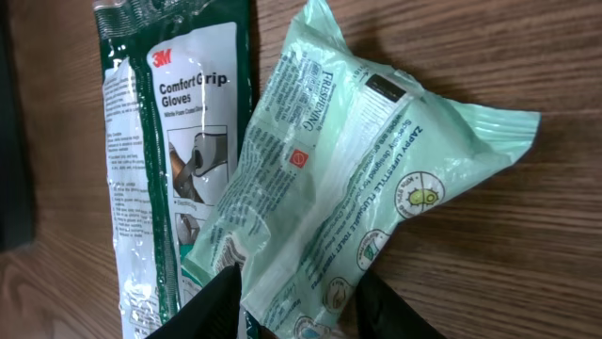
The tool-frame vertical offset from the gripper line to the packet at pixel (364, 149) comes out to 3.8 cm up.
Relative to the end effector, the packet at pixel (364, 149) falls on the right.
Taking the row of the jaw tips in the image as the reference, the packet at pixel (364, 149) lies above it.
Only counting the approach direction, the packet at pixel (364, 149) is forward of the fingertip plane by 1.4 cm.
